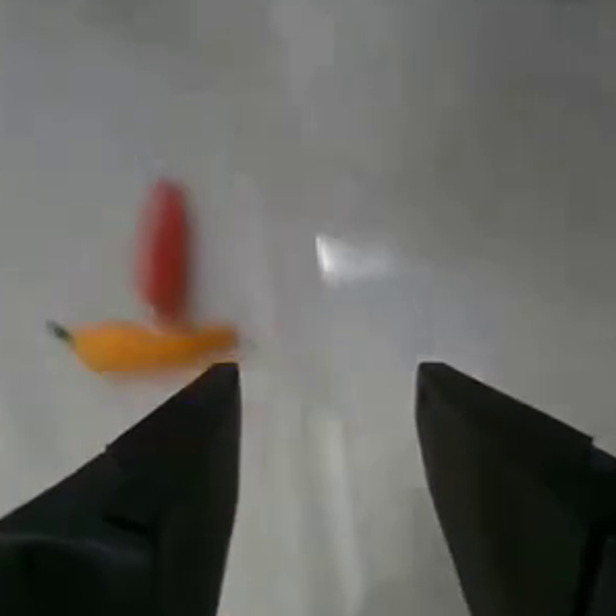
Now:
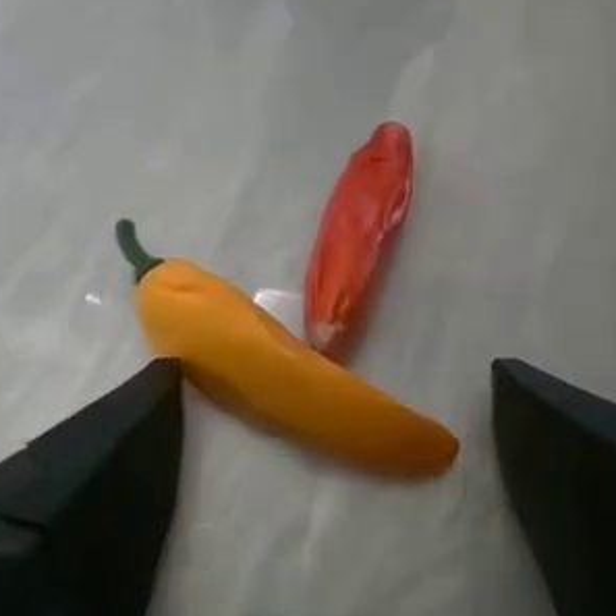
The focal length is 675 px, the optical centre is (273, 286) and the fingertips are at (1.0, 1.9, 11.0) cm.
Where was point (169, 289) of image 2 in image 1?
[91, 338]
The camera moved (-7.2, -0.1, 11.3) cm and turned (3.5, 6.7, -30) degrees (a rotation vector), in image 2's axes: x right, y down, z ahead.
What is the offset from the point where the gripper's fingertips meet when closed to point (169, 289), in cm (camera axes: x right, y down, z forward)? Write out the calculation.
Same point in image 1: (91, 338)
Lens distortion: small
With the camera's turn undone = (91, 338) rotated by (-3.5, -6.7, 30) degrees = (-6, 258)
Shift in x = -6 − 169 = -175 px
Pixels from centre = -6 − 273 = -279 px
Depth = (focal length × move right − pixels from centre × move ahead) / shift = (675 × (-7.2) − (-279) × 11.3) / (-175) = (-4860 − (-3152.7)) / (-175) = -1707.3 / (-175) = 9.8 cm
Right of the camera = (x − centre x) × depth / focal length = (169 − 273) × 9.8 / 675 = -1.5 cm
Down from the camera = (y − centre y) × depth / focal length = (289 − 286) × 9.8 / 675 = 0.0 cm
Offset = (right, down, depth) − fingertips = (-1.5, 0.0, 9.8) − (1.0, 1.9, 11.0) = (-2.5, -1.9, -1.2) cm
Would the fingertips close on that exact spot? no
